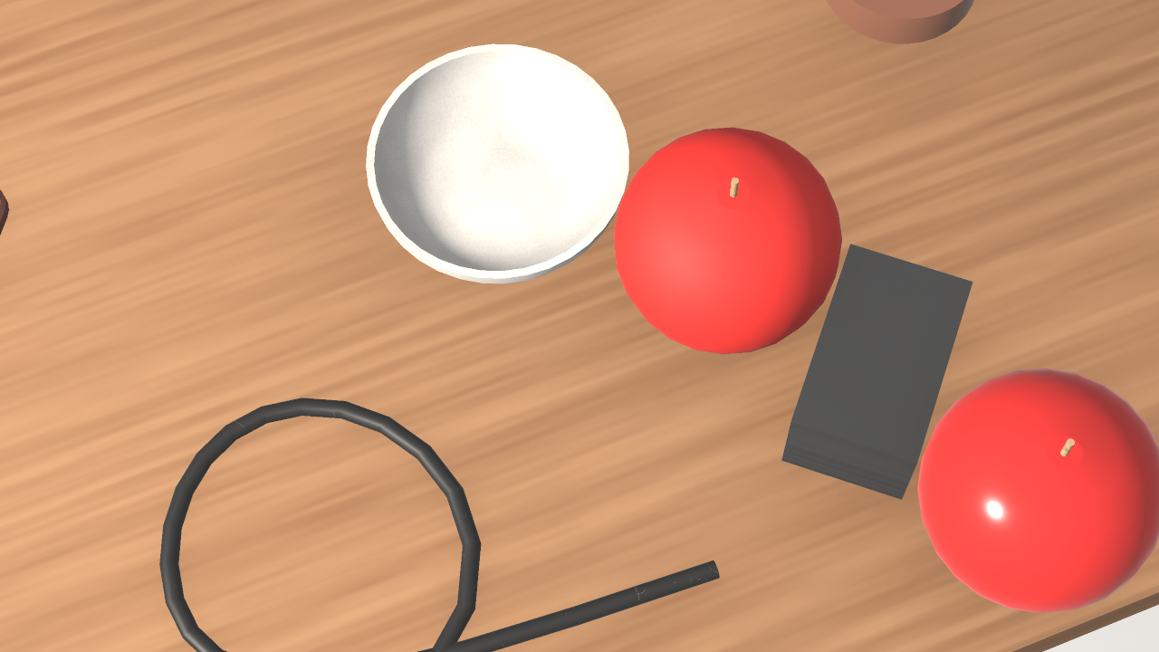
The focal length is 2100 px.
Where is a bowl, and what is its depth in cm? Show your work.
Position in the image: (497, 163)
Endpoints: (383, 220), (613, 105)
Apparent size = sqrt((613 - 383)^2 + (220 - 105)^2) = 257 px
True size ≈ 9.7 cm
Distance from the camera = focal length * true size / apparent size = 2100 * 9.7 / 257 = 79.3 cm
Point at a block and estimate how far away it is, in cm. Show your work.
Position in the image: (876, 371)
Endpoints: (842, 480), (909, 263)
Apparent size = sqrt((909 - 842)^2 + (480 - 263)^2) = 227 px
True size ≈ 8.1 cm
Distance from the camera = focal length * true size / apparent size = 2100 * 8.1 / 227 = 74.9 cm
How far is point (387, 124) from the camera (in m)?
0.79
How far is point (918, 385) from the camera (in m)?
0.73
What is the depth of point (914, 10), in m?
0.81
